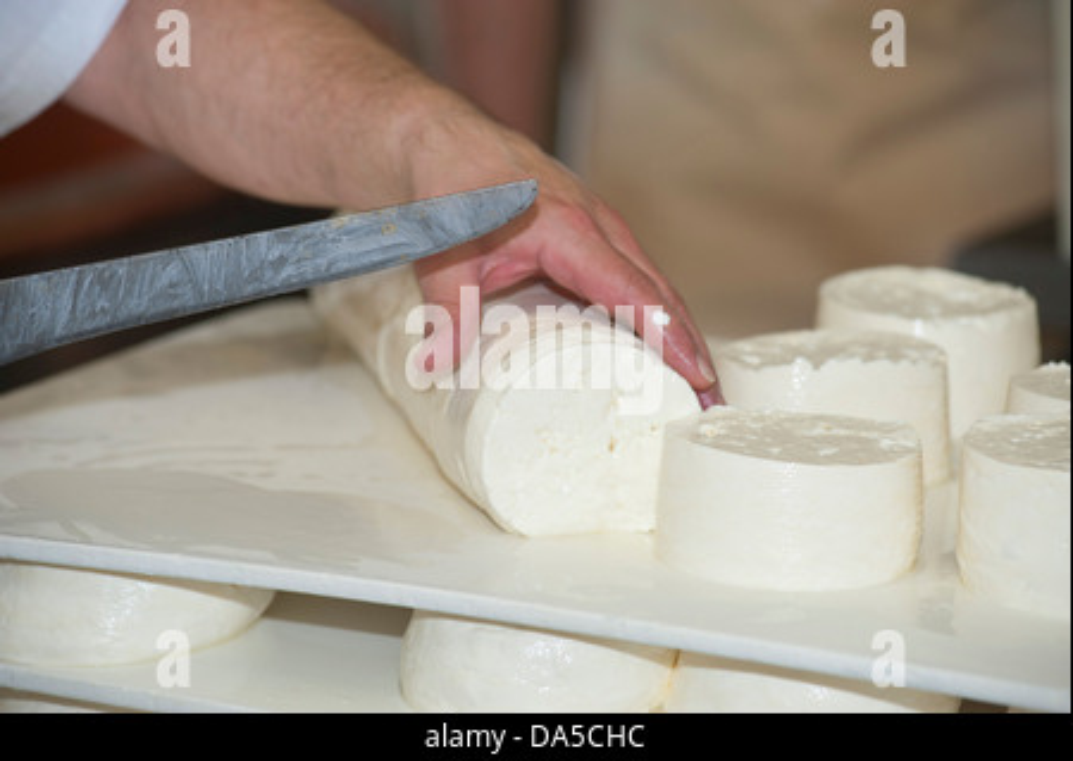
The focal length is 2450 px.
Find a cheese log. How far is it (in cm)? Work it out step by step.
Pixel: (528, 406)
Edge pixels: (318, 292), (656, 473)
Span in pixels = sqrt((656 - 318)^2 + (473 - 292)^2) = 383 px
Real span ≈ 17.0 cm
Depth = focal length * real span / span in pixels = 2450 * 17.0 / 383 = 108.7 cm
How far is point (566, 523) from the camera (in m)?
1.08
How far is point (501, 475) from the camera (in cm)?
107.2
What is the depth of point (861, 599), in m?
1.00
